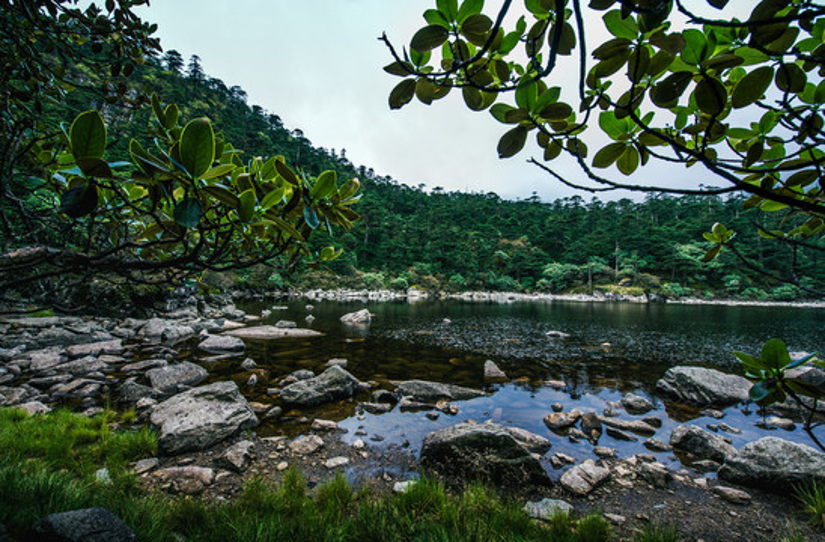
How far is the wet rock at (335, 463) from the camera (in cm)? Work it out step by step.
Endpoints: (324, 464), (349, 459)
True size ≈ 32.0 cm
Apparent size = √((349 − 324)² + (464 − 459)²) = 25 px
Focal length ≈ 310 px
Distance from the camera = focal length × true size ÷ apparent size = 310 × 32.0 ÷ 25 = 396.8 cm
